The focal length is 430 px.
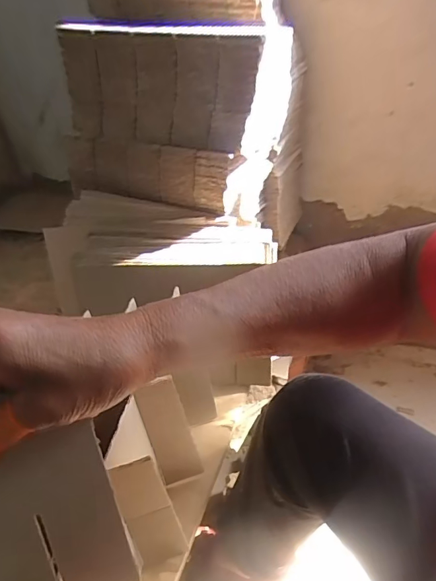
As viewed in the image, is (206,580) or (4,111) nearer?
(206,580)

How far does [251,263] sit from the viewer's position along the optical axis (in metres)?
0.61

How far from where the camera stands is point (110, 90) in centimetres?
69.3

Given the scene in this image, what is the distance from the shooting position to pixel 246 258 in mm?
617

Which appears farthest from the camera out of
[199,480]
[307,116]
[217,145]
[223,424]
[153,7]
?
[307,116]

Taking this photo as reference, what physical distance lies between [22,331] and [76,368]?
0.03 meters

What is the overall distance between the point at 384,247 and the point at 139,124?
48.7 centimetres

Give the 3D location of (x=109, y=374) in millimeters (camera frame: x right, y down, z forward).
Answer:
(-56, 48, 217)

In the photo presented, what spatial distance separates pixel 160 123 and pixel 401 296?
482 millimetres

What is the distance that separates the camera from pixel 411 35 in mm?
867

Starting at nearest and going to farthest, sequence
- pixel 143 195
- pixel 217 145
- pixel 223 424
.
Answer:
pixel 223 424 → pixel 217 145 → pixel 143 195

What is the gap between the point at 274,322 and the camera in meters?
0.27

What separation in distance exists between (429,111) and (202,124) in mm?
514

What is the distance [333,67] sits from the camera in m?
0.90

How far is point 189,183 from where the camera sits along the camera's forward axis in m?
0.69

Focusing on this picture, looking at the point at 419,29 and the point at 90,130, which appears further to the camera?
the point at 419,29

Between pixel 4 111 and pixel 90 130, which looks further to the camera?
pixel 4 111

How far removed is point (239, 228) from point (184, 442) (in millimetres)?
331

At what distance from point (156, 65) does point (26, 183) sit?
2.073 ft

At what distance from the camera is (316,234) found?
1.09 metres

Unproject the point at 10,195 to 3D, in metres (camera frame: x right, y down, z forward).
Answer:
(-0.495, -0.184, 1.139)

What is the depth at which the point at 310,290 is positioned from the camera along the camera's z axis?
0.934 feet

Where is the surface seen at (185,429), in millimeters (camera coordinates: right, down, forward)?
(-38, 170, 470)
